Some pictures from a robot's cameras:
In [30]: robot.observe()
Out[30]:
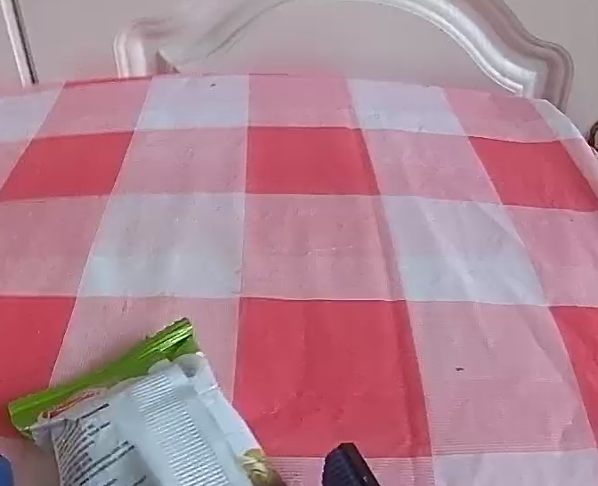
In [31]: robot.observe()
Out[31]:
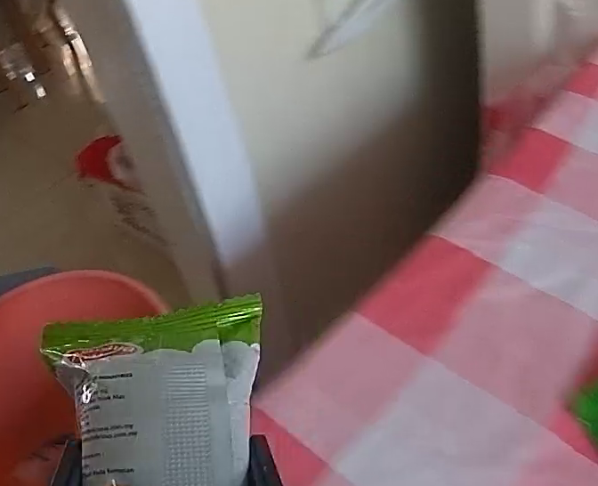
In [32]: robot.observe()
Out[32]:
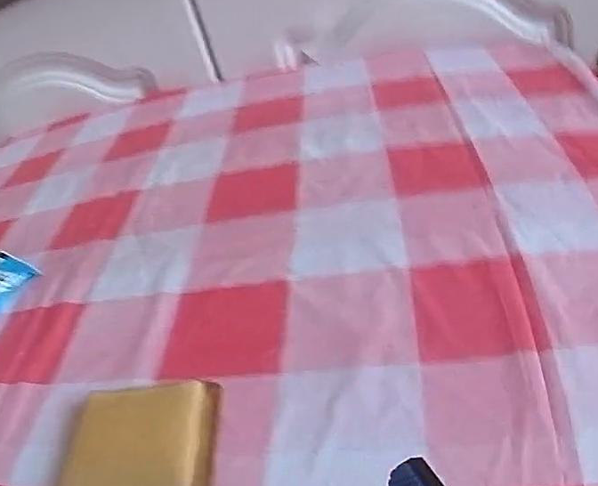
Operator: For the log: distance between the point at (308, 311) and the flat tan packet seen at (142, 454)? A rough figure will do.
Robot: About 94 mm
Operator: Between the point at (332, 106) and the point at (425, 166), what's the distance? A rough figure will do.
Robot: About 117 mm
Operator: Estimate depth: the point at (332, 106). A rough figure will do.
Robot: About 400 mm
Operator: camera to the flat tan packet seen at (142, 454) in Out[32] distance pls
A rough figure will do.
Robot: About 179 mm
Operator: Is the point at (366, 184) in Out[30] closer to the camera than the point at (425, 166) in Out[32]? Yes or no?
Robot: Yes
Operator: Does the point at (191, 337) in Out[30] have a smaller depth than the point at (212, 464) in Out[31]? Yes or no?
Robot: No
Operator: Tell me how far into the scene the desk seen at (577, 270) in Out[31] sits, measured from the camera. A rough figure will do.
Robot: About 218 mm
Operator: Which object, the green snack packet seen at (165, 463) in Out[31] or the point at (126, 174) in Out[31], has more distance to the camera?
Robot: The point at (126, 174) in Out[31]
